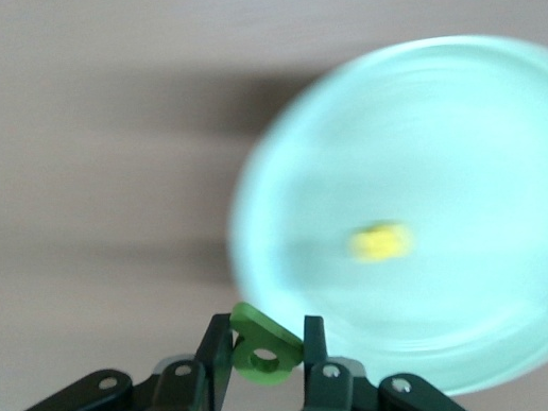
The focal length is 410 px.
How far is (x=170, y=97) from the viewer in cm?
20.9

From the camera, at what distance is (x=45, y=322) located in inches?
10.35

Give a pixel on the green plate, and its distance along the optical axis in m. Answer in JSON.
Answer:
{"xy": [464, 147], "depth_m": 0.207}

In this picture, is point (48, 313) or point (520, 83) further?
point (48, 313)

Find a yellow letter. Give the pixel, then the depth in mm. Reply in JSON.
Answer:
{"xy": [381, 242], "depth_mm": 223}

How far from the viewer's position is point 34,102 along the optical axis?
0.704 ft

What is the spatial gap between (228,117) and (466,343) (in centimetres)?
19.1

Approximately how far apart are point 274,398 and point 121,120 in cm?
19.8

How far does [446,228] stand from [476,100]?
0.071 meters

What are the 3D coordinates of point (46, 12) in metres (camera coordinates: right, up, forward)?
(-0.109, 0.093, 0.199)

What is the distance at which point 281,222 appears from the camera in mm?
219

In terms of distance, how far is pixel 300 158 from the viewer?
0.208 metres

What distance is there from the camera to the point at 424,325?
243mm

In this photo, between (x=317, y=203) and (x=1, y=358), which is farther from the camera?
(x=1, y=358)

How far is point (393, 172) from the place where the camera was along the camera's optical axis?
0.214 m

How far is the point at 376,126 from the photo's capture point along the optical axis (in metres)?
0.205

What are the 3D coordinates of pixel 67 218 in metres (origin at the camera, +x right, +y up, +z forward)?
(-0.116, -0.007, 0.237)

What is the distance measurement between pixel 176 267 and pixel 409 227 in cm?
13.5

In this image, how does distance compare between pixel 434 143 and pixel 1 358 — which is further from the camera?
pixel 1 358
